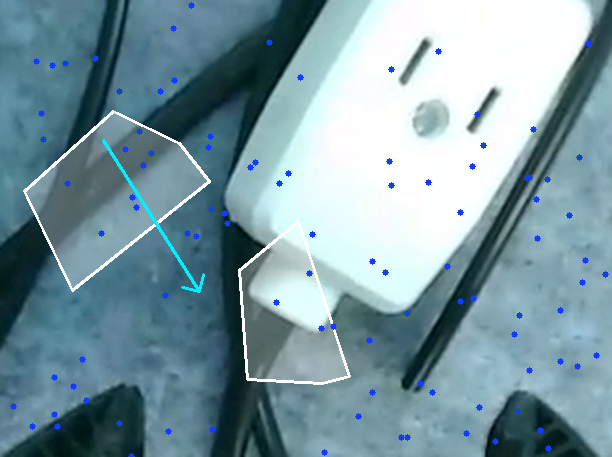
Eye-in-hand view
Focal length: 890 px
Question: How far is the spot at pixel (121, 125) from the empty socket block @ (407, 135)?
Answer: Taking depth into account, the spot at pixel (121, 125) and the empty socket block @ (407, 135) are 4.3 cm apart.

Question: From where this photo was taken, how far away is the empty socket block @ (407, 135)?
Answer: The picture puts the empty socket block @ (407, 135) at a depth of 11.4 cm.

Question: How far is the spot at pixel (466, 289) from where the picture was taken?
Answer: The spot at pixel (466, 289) has a depth from the camera of 13.2 cm.

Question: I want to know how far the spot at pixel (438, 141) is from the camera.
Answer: The camera sees the spot at pixel (438, 141) at a depth of 11.6 cm.

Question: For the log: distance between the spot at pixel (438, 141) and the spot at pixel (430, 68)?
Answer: The real-world distance between the spot at pixel (438, 141) and the spot at pixel (430, 68) is approximately 0.9 cm.

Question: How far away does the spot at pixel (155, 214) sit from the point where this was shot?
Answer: The distance from the camera to the spot at pixel (155, 214) is 13.1 cm.

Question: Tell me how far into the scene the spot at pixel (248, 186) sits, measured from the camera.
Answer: The depth at the spot at pixel (248, 186) is 11.6 cm.

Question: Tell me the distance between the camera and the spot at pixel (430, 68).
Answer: The spot at pixel (430, 68) sits 11.4 cm from the camera.

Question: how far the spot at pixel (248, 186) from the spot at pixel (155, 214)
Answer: The distance from the spot at pixel (248, 186) to the spot at pixel (155, 214) is 2.1 cm.

